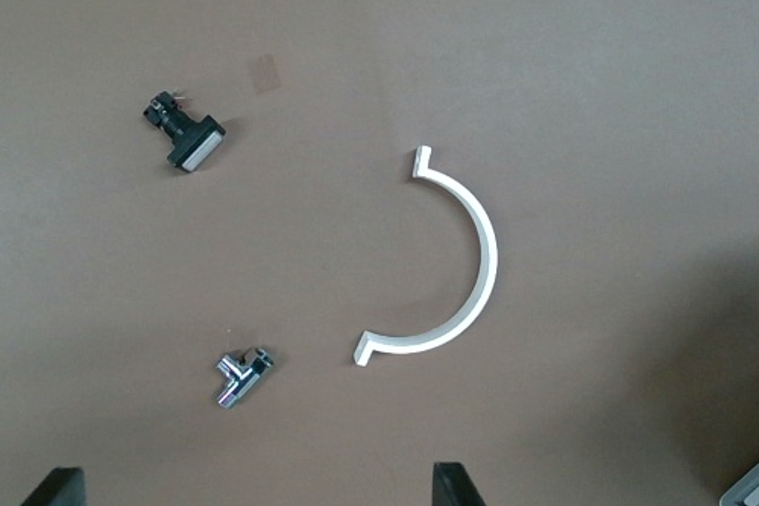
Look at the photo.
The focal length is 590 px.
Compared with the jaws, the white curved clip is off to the right.
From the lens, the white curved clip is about 510 mm away.
